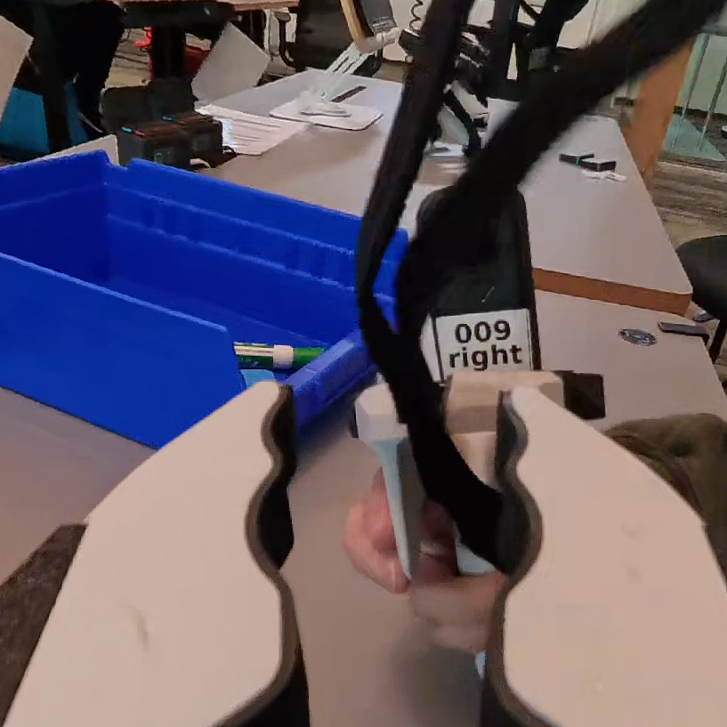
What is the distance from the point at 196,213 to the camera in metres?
0.596

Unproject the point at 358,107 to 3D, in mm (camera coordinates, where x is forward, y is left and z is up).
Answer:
(1505, 3, 493)

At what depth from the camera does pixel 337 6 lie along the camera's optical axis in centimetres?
443.9

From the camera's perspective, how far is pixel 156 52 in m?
4.201

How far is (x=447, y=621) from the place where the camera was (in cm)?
25.3

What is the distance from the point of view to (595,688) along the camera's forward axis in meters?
0.066

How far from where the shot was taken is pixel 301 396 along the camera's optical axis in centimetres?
41.5

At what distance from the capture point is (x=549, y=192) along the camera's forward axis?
1.072 m

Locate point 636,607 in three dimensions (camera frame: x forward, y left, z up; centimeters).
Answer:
(7.6, -3.1, -2.8)

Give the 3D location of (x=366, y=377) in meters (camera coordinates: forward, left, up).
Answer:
(0.527, -0.004, -0.015)

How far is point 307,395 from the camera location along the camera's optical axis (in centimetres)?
42.2

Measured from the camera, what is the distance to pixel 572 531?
8.7 centimetres
